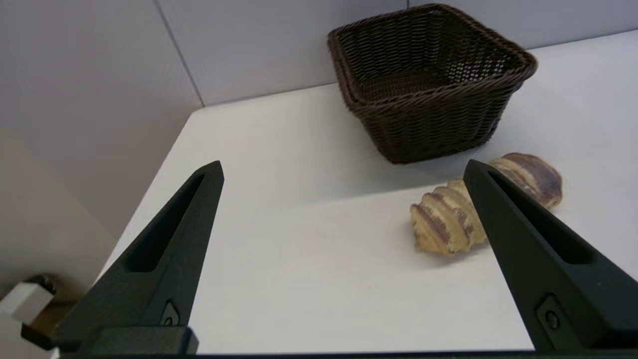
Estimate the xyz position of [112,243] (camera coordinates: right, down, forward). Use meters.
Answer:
(-0.612, 0.172, 0.924)

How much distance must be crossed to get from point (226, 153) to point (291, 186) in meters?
0.149

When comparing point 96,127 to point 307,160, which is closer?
point 307,160

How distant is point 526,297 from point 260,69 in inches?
23.28

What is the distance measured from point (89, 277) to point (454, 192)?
3.892ft

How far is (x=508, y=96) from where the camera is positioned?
1.089ft

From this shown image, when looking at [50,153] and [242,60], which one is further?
[50,153]

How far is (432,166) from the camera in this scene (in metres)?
0.393

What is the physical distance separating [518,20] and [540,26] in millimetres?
43

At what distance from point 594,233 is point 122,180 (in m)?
0.861

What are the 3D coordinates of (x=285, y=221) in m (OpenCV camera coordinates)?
(-0.043, 0.043, 0.367)

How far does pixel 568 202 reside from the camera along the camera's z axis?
31.7 cm

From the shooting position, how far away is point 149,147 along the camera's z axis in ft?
2.284

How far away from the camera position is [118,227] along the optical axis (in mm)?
871

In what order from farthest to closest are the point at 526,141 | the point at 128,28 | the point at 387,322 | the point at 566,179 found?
1. the point at 128,28
2. the point at 526,141
3. the point at 566,179
4. the point at 387,322

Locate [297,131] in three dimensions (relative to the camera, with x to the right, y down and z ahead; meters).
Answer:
(-0.041, -0.082, 0.507)

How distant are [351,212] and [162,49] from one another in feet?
1.517

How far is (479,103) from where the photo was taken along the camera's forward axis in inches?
13.05

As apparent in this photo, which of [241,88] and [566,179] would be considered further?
[241,88]

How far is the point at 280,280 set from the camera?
1.018 ft

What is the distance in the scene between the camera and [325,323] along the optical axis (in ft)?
0.889

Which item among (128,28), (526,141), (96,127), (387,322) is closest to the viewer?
(387,322)

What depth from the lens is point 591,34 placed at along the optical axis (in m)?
0.564
